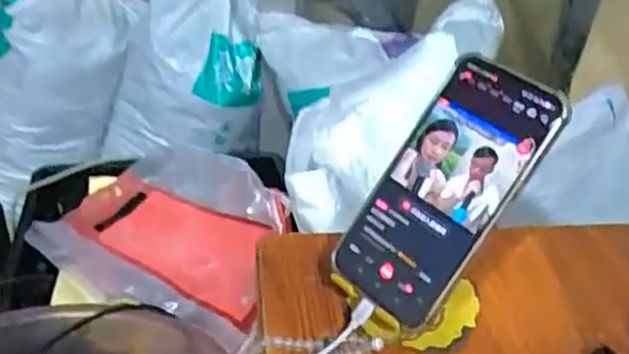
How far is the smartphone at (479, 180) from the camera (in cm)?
42.4
